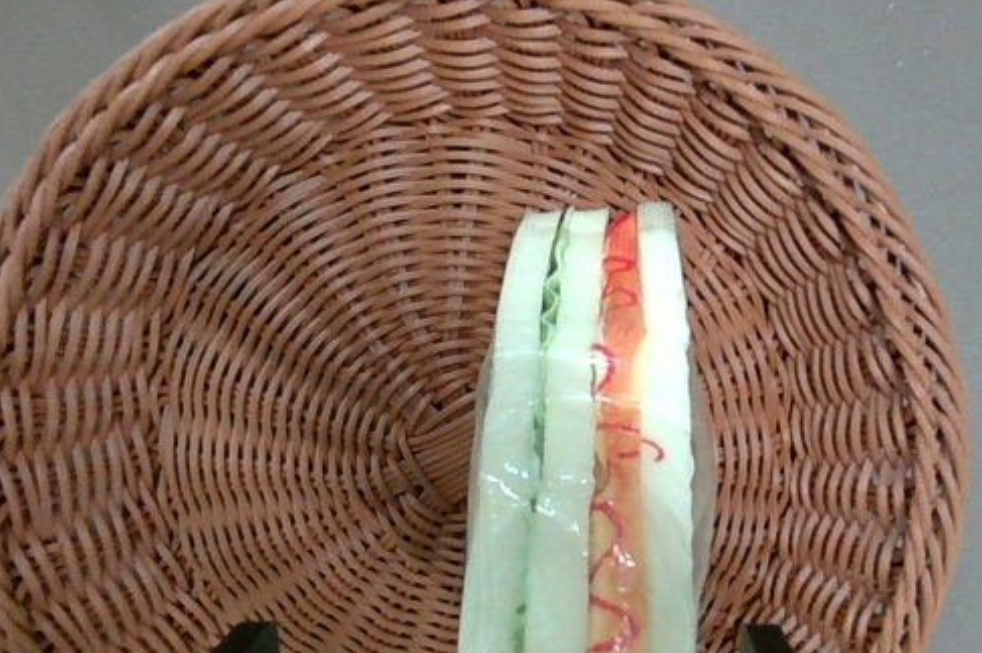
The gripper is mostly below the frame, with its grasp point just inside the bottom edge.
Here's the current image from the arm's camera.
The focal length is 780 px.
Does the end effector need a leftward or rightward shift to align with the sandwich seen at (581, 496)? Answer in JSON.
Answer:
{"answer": "right"}
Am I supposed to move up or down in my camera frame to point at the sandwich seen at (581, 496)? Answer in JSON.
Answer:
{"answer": "up"}
